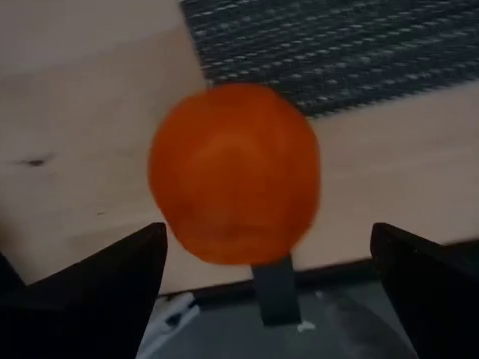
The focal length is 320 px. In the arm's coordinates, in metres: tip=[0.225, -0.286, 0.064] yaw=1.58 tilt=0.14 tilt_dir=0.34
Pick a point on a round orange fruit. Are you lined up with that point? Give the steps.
Round orange fruit: at (233, 172)
Spot straight below the gripper: (270, 225)
Gap right in the image ≈ -0.013 m
Gap up in the image ≈ 0.020 m
Image right, in the arm's axes = (cos(yaw), sin(yaw)) = (cos(1.58), sin(1.58)) = (-0.009, 1.000)
Image up, in the arm's axes = (-sin(yaw), cos(yaw)) = (-1.000, -0.009)
Move = gap right · image right + gap up · image up = -0.013 · (-0.009, 1.000) + 0.020 · (-1.000, -0.009) = (-0.020, -0.013) m
New position = tip + move = (0.225, -0.286) + (-0.020, -0.013) = (0.205, -0.299) m
Distance to move = √((-0.020)² + (-0.013)²) = 0.024 m
Lined up (within 0.02 m)? 0.024 ≥ 0.02, so no
